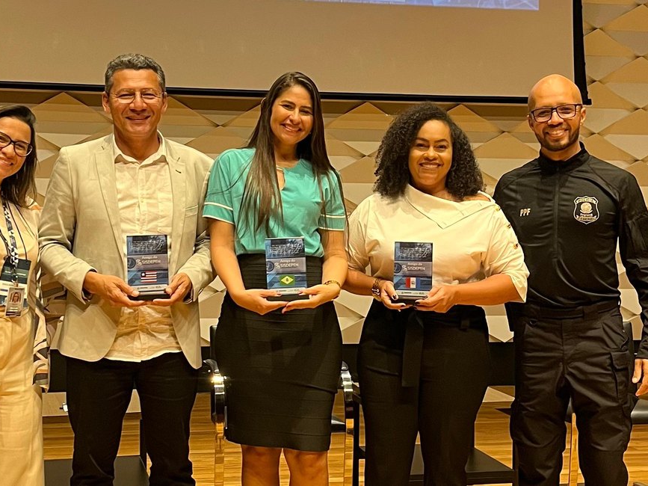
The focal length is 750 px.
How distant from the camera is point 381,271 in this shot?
2464mm

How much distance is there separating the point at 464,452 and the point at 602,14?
3620mm

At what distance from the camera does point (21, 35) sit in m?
4.18

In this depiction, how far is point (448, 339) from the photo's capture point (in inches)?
93.3

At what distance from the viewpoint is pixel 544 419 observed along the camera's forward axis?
2.66 metres

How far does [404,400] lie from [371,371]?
13 cm

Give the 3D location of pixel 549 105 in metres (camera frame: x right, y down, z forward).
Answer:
(0.80, -0.49, 2.71)

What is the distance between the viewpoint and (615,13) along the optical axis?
4.96 m

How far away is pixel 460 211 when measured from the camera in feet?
8.04

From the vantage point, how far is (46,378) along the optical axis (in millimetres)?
2287

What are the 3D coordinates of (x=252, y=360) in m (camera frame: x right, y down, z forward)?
(-0.22, 0.36, 2.30)

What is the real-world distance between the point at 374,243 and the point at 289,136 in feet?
1.46

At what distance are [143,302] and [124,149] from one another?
53 cm

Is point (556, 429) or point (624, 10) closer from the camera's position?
point (556, 429)

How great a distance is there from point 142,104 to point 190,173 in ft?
0.89

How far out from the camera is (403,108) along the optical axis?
185 inches

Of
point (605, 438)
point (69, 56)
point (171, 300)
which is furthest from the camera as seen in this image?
point (69, 56)

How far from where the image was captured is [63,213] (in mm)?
2320

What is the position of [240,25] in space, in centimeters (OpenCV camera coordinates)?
(-50, -129, 445)

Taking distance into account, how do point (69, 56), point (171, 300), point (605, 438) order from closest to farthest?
point (171, 300) < point (605, 438) < point (69, 56)

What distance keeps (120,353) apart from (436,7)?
3.31m

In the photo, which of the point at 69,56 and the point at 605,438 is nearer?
the point at 605,438

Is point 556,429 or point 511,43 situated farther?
point 511,43
